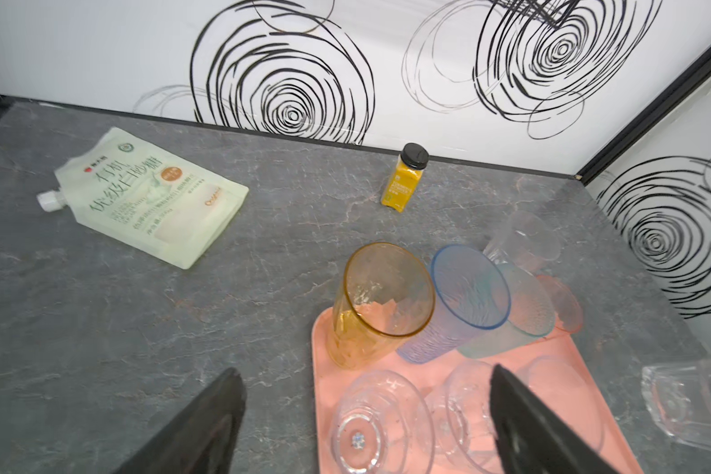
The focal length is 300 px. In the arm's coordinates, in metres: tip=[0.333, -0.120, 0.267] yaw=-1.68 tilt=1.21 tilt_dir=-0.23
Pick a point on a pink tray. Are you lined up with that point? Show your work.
Pink tray: pixel (332, 379)
Going straight down, the gripper lands at: (282, 458)
Error right in the image ≈ 0.043 m
Error up in the image ≈ 0.064 m
Image right, in the arm's axes = (cos(yaw), sin(yaw)) = (cos(-1.68), sin(-1.68)) = (-0.109, -0.994)
Image up, in the arm's axes = (-sin(yaw), cos(yaw)) = (0.994, -0.109)
Move = error right * image right + error up * image up = 0.043 * (-0.109, -0.994) + 0.064 * (0.994, -0.109) = (0.059, -0.050) m
Goal = tip + move = (0.333, -0.120) + (0.059, -0.050) = (0.392, -0.170) m
Length of the move = sqrt(0.059^2 + (-0.050)^2) = 0.077 m
Lined up (within 0.02 m)? 0.077 >= 0.02, so no
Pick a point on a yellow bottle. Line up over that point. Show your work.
Yellow bottle: pixel (411, 166)
Going straight down, the gripper lands at: (282, 458)
Error right in the image ≈ 0.121 m
Error up in the image ≈ 0.312 m
Image right, in the arm's axes = (cos(yaw), sin(yaw)) = (cos(-1.68), sin(-1.68)) = (-0.109, -0.994)
Image up, in the arm's axes = (-sin(yaw), cos(yaw)) = (0.994, -0.109)
Move = error right * image right + error up * image up = 0.121 * (-0.109, -0.994) + 0.312 * (0.994, -0.109) = (0.297, -0.154) m
Goal = tip + move = (0.333, -0.120) + (0.297, -0.154) = (0.630, -0.274) m
Length of the move = sqrt(0.297^2 + (-0.154)^2) = 0.335 m
Lined up already (within 0.02 m)? 0.335 >= 0.02, so no
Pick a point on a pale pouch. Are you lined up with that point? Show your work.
Pale pouch: pixel (138, 194)
Going straight down, the gripper lands at: (282, 458)
Error right in the image ≈ -0.223 m
Error up in the image ≈ 0.244 m
Image right, in the arm's axes = (cos(yaw), sin(yaw)) = (cos(-1.68), sin(-1.68)) = (-0.109, -0.994)
Image up, in the arm's axes = (-sin(yaw), cos(yaw)) = (0.994, -0.109)
Move = error right * image right + error up * image up = -0.223 * (-0.109, -0.994) + 0.244 * (0.994, -0.109) = (0.267, 0.195) m
Goal = tip + move = (0.333, -0.120) + (0.267, 0.195) = (0.600, 0.075) m
Length of the move = sqrt(0.267^2 + 0.195^2) = 0.331 m
Lined up (within 0.02 m)? 0.331 >= 0.02, so no
